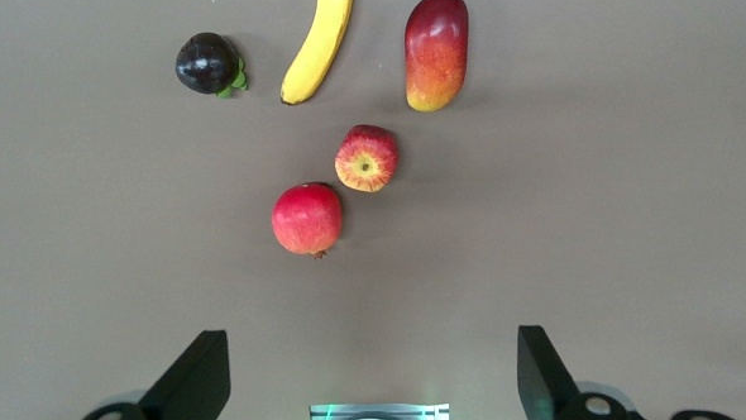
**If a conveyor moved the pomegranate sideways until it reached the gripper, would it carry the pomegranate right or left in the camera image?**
right

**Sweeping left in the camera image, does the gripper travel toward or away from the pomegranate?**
toward

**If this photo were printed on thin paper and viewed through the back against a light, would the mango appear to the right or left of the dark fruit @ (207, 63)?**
left

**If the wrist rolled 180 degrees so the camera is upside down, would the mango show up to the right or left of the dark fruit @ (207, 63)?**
left

